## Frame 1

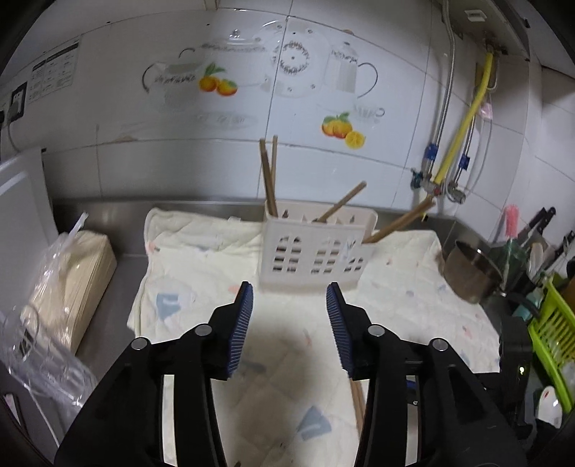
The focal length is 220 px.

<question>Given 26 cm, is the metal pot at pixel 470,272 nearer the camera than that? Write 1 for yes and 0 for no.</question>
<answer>0</answer>
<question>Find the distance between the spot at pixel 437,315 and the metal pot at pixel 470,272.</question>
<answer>14.2 cm</answer>
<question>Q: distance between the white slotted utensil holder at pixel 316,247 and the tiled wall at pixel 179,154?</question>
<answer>28.1 cm</answer>
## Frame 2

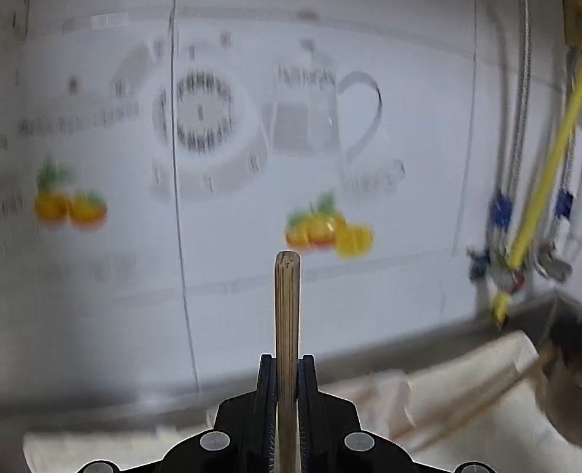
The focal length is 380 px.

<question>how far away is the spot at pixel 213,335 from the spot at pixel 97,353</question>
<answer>12.1 cm</answer>
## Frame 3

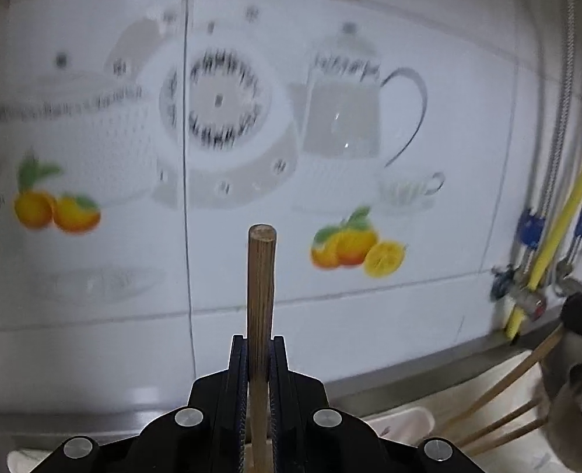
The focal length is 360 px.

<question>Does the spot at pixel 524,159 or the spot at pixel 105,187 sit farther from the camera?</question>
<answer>The spot at pixel 524,159</answer>
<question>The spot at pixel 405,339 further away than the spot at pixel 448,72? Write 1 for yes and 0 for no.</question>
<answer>1</answer>
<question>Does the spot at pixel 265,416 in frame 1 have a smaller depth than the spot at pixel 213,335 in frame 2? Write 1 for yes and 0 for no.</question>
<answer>1</answer>
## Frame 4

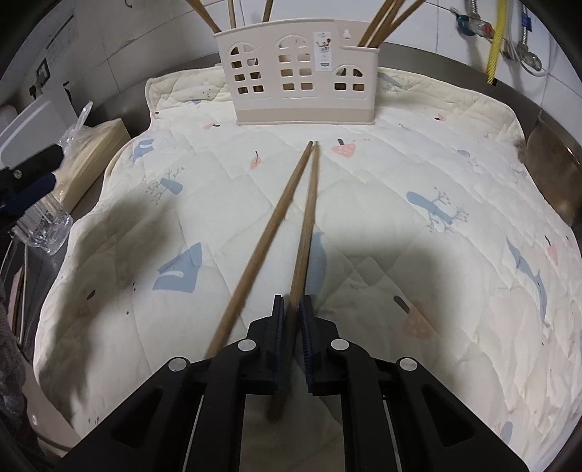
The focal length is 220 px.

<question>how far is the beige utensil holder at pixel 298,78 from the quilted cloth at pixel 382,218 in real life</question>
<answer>19.1 cm</answer>
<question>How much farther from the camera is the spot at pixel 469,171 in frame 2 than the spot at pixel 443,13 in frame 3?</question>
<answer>16.8 cm</answer>
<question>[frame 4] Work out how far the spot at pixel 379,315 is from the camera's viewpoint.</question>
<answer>11.7 cm</answer>
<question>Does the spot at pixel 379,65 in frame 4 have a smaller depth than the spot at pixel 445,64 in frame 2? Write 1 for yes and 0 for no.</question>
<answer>1</answer>
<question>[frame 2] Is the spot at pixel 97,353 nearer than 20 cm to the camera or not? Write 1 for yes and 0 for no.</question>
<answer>0</answer>
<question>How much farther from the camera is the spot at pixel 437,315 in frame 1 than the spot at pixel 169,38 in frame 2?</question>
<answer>9.6 cm</answer>
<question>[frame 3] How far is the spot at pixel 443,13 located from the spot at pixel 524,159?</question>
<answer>19.9 cm</answer>
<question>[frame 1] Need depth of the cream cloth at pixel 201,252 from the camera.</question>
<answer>38.6 cm</answer>
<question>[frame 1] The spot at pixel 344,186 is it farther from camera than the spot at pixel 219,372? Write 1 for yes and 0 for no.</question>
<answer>1</answer>
